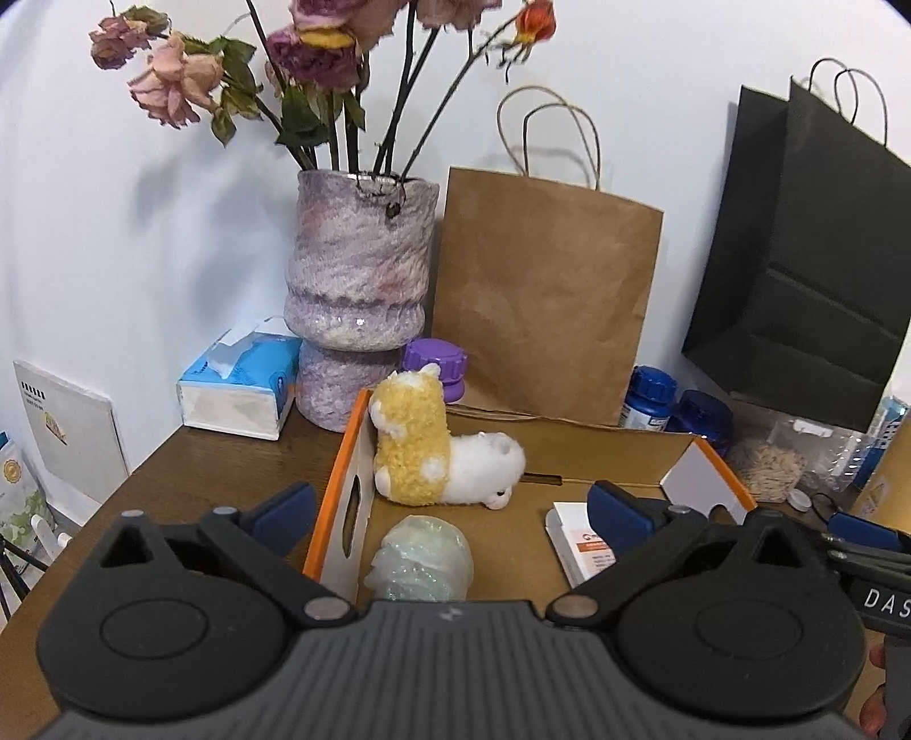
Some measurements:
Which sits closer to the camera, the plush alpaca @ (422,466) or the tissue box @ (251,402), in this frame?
The plush alpaca
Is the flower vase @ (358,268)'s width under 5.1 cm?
No
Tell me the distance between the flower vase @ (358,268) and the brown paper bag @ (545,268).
~15.8 cm
